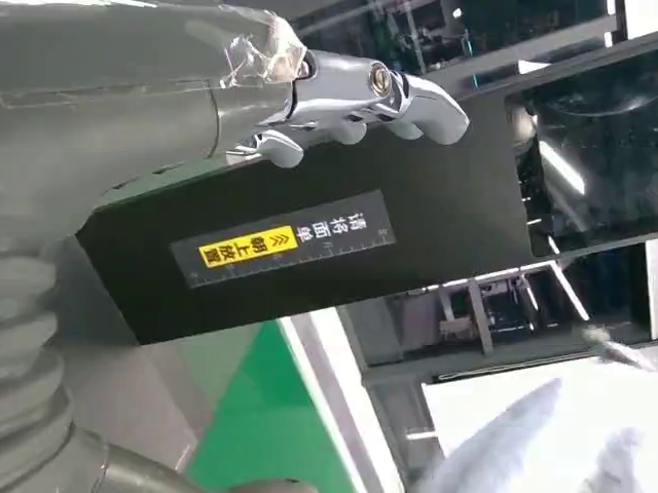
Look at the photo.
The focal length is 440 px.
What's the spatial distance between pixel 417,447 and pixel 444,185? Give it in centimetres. 353.7cm
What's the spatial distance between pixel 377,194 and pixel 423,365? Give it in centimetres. 306.0cm
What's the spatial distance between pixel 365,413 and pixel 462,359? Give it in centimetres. 86.5cm
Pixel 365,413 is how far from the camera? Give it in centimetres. 335.3cm
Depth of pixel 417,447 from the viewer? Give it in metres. 3.422m
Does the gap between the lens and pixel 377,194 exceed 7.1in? yep
